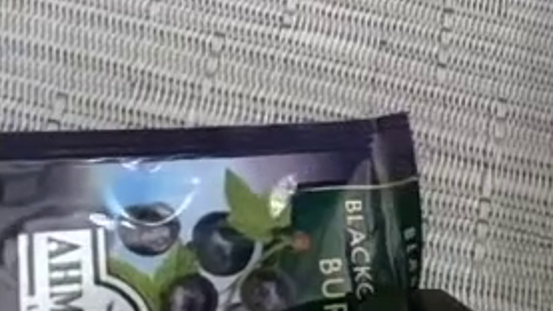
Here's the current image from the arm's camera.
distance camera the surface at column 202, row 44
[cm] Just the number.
10.1

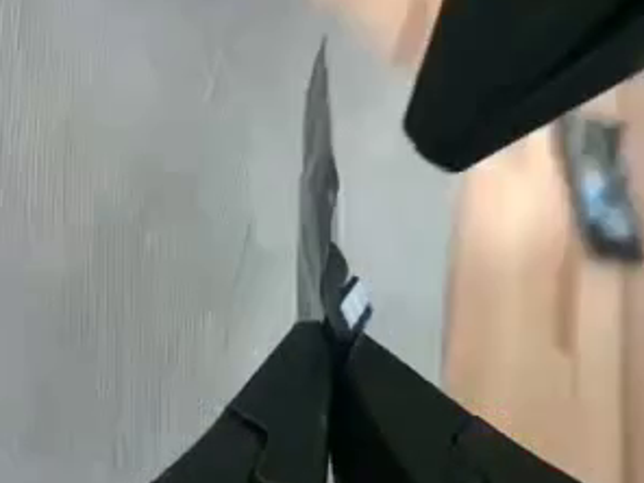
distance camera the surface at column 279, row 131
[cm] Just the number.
22.3

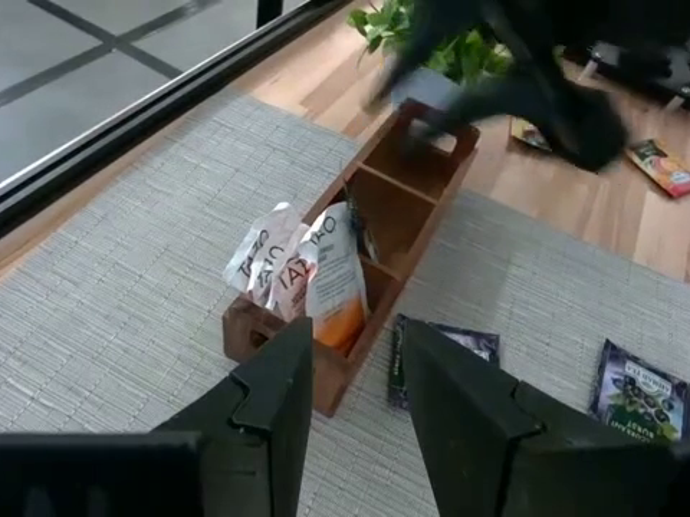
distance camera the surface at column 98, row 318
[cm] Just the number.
28.9

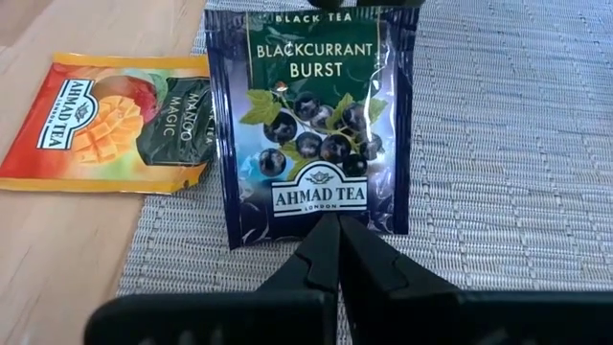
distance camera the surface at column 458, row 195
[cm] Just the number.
11.9

